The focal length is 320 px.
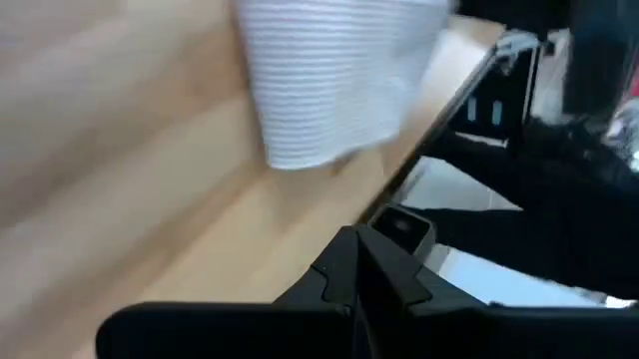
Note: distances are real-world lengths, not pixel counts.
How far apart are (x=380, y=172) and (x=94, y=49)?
200 millimetres

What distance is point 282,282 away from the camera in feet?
0.658

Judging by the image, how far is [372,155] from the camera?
0.241m

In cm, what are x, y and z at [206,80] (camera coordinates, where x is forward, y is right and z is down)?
(12.8, -4.6, -4.1)

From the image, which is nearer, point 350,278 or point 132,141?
point 350,278

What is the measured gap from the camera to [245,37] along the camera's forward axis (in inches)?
5.24

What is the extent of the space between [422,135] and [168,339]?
291mm

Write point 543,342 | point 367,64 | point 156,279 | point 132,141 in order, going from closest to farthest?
point 543,342
point 132,141
point 156,279
point 367,64

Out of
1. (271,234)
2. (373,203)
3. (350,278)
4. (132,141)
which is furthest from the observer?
(373,203)

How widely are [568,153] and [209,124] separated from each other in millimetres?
650

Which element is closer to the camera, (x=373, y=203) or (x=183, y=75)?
(x=183, y=75)

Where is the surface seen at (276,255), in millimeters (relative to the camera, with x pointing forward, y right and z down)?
(190, -27, 43)

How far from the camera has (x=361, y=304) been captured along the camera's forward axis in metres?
0.088

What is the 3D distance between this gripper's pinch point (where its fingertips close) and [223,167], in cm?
7.0

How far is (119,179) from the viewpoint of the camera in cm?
11.3

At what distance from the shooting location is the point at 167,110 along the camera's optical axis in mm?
119

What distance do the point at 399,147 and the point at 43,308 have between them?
0.237m

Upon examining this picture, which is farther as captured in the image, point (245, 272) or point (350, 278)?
point (245, 272)

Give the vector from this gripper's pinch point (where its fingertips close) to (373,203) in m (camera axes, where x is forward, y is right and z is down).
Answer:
(0.154, 0.032, -0.001)

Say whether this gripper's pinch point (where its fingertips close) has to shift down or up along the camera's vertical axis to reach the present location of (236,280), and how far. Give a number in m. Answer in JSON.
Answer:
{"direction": "down", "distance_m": 0.033}

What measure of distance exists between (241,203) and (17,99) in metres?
0.090

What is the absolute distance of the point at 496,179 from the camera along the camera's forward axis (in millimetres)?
611

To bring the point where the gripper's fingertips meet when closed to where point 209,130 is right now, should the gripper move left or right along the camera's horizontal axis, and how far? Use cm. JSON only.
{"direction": "left", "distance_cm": 5.7}

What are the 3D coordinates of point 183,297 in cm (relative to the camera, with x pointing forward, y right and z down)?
(14.8, -6.4, 5.3)

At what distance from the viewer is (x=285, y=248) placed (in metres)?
0.194

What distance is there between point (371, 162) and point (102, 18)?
0.182 metres

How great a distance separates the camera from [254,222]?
6.66 inches
